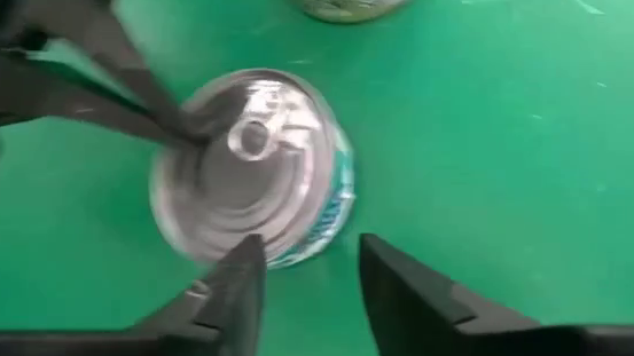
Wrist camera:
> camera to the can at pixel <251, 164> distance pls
~0.158 m
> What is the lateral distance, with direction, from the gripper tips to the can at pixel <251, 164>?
Left 0.024 m
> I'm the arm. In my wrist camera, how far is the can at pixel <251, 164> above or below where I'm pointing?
Up 0.011 m
